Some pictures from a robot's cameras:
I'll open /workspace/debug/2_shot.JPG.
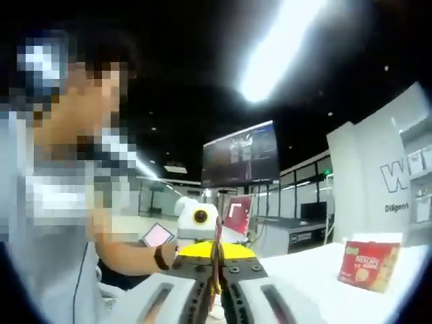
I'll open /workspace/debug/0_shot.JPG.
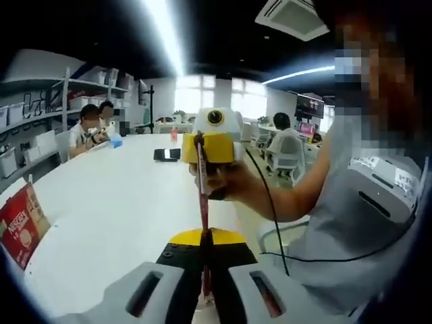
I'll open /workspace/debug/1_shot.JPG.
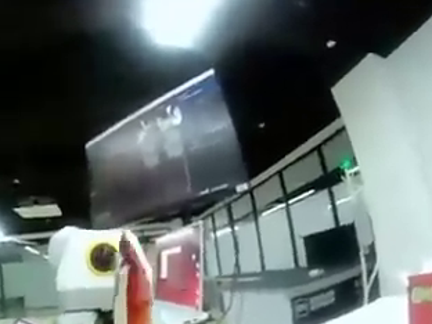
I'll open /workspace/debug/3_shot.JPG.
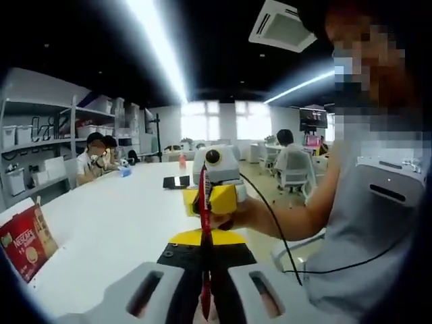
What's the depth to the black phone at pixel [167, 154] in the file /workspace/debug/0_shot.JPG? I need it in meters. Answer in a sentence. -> The distance from the camera to the black phone at pixel [167, 154] in the file /workspace/debug/0_shot.JPG is 0.84 metres.
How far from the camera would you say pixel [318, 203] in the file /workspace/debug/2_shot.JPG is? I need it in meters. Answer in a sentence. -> The distance between the lens and pixel [318, 203] in the file /workspace/debug/2_shot.JPG is 2.59 metres.
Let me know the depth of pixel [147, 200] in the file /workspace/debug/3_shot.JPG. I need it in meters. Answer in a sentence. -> The camera sees pixel [147, 200] in the file /workspace/debug/3_shot.JPG at a depth of 0.66 metres.
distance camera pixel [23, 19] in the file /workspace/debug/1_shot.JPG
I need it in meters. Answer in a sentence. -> Pixel [23, 19] in the file /workspace/debug/1_shot.JPG has a depth from the camera of 1.49 metres.
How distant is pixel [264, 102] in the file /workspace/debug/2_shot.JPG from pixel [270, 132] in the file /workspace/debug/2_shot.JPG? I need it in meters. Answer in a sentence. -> Measured point to point, pixel [270, 132] in the file /workspace/debug/2_shot.JPG and pixel [264, 102] in the file /workspace/debug/2_shot.JPG are 1.61 metres apart.
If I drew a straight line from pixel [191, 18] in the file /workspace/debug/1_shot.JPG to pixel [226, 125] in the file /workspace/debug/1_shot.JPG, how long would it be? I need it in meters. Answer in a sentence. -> The Euclidean distance from pixel [191, 18] in the file /workspace/debug/1_shot.JPG to pixel [226, 125] in the file /workspace/debug/1_shot.JPG measures 1.40 metres.
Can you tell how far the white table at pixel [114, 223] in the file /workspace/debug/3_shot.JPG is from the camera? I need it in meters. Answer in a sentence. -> The white table at pixel [114, 223] in the file /workspace/debug/3_shot.JPG appears at a camera distance of 0.43 metres.
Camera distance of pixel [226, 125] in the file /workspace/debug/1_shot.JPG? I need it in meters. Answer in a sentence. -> The z-distance from the camera to pixel [226, 125] in the file /workspace/debug/1_shot.JPG is 0.76 metres.
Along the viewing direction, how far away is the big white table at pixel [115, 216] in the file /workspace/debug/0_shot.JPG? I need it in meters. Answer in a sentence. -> The big white table at pixel [115, 216] in the file /workspace/debug/0_shot.JPG has a depth from the camera of 0.35 metres.
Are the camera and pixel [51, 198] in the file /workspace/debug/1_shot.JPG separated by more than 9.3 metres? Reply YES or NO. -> NO
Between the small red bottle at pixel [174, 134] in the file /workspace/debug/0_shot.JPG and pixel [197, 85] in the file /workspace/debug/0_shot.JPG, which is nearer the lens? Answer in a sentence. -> Between pixel [197, 85] in the file /workspace/debug/0_shot.JPG and the small red bottle at pixel [174, 134] in the file /workspace/debug/0_shot.JPG, the one that comes first in depth is the small red bottle at pixel [174, 134] in the file /workspace/debug/0_shot.JPG.
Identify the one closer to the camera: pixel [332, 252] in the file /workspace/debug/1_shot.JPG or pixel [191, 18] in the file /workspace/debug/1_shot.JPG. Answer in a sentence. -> Between pixel [332, 252] in the file /workspace/debug/1_shot.JPG and pixel [191, 18] in the file /workspace/debug/1_shot.JPG, the one closer to the camera is pixel [191, 18] in the file /workspace/debug/1_shot.JPG.
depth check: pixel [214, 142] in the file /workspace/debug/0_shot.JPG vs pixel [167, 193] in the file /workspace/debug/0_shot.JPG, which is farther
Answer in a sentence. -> Comparing pixel [167, 193] in the file /workspace/debug/0_shot.JPG and pixel [214, 142] in the file /workspace/debug/0_shot.JPG, the more distant object is pixel [167, 193] in the file /workspace/debug/0_shot.JPG.
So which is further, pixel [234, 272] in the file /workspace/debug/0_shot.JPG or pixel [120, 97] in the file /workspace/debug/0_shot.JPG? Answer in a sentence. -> Between pixel [234, 272] in the file /workspace/debug/0_shot.JPG and pixel [120, 97] in the file /workspace/debug/0_shot.JPG, the one lying at greater depth is pixel [120, 97] in the file /workspace/debug/0_shot.JPG.
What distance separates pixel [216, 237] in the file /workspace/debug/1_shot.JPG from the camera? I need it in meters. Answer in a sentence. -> Seen from the camera, pixel [216, 237] in the file /workspace/debug/1_shot.JPG lies at a depth of 5.32 metres.
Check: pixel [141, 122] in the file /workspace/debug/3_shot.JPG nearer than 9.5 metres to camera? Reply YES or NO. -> YES
